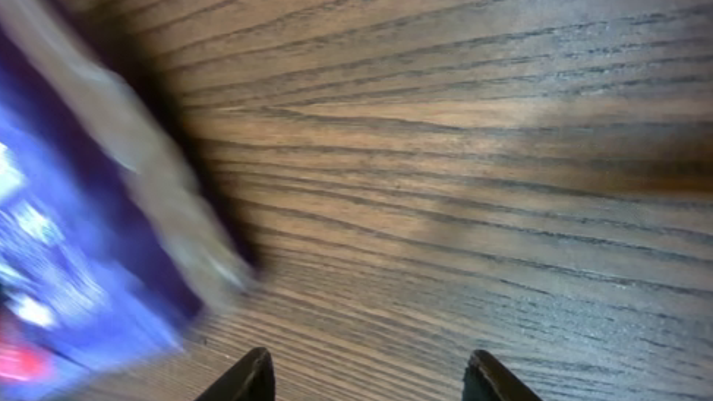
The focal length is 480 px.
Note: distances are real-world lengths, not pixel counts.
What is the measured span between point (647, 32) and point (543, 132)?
0.029 metres

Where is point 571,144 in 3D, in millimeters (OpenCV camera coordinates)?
(50, -13, 108)

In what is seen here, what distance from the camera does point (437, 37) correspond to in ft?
0.382

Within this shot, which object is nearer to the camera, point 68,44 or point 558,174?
point 558,174

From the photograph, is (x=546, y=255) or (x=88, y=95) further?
(x=88, y=95)

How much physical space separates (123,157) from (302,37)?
70 mm

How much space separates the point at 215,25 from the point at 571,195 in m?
0.119

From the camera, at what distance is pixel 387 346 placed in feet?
0.544

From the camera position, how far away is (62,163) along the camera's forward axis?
5.60 inches

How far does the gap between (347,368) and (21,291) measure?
121mm

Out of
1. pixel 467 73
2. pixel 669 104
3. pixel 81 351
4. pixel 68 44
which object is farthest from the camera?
pixel 81 351

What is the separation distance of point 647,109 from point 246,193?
12.9 centimetres

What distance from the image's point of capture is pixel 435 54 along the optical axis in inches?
4.65

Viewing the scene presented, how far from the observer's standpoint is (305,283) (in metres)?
0.177

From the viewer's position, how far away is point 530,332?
13.3cm

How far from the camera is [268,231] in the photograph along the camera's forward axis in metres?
0.177

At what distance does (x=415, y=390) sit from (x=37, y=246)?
13.5cm

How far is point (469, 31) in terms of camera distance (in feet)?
0.366

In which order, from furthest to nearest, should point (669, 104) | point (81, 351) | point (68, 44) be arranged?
point (81, 351) > point (68, 44) > point (669, 104)

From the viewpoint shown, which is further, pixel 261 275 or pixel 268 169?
pixel 261 275

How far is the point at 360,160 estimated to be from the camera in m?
0.143

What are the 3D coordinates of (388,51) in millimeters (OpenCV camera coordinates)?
(9, -39, 125)

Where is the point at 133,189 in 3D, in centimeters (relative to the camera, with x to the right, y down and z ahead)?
(-7.2, -0.4, 15.5)
